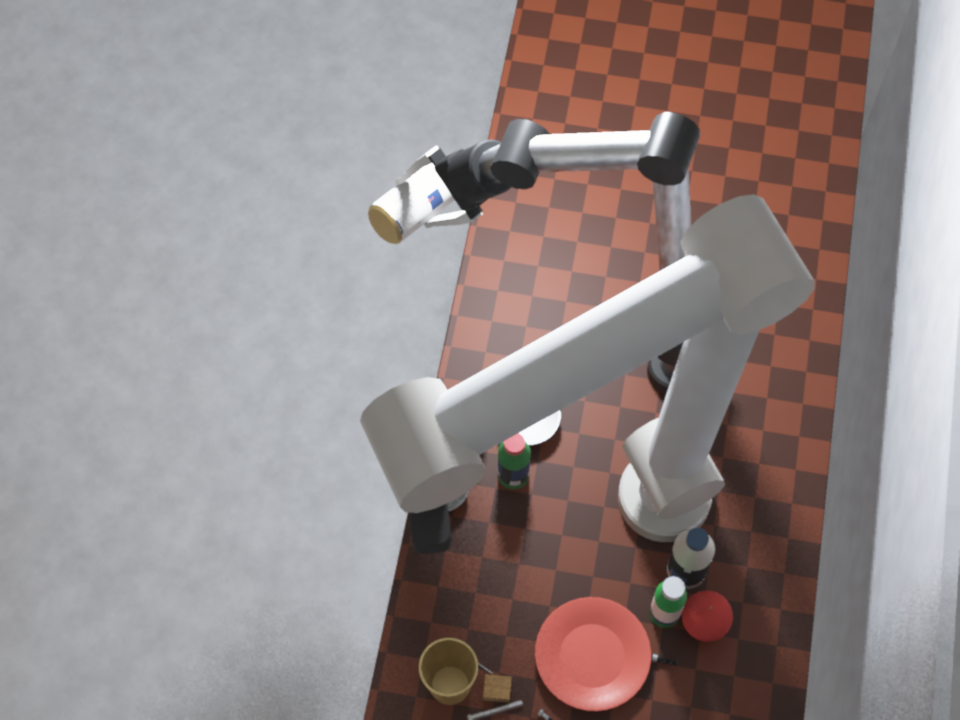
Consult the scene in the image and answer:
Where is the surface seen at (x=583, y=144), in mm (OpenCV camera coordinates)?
(125, -261, 1953)

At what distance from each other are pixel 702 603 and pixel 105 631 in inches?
55.65

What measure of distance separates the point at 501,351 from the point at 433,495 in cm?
73.6

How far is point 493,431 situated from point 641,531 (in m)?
0.65

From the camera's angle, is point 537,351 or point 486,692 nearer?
point 537,351

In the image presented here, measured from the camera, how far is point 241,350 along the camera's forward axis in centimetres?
342.9

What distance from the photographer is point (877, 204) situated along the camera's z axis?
3038mm

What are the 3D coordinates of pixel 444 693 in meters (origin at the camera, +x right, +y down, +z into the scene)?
(-0.050, 0.466, 2.249)

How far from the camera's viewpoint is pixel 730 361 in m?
1.87

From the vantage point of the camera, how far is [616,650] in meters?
2.27

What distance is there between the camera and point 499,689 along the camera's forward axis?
2.24 metres

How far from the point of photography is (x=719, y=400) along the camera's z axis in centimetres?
196.9

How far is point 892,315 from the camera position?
266.5cm

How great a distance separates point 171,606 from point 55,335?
0.67 metres

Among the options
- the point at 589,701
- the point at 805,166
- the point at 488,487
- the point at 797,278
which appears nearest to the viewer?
the point at 797,278

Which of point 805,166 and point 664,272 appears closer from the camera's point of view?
point 664,272

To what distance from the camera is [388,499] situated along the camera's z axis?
3283 mm

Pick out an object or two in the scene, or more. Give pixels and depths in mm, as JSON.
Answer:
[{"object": "hex key", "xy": [494, 710], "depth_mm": 2235}]
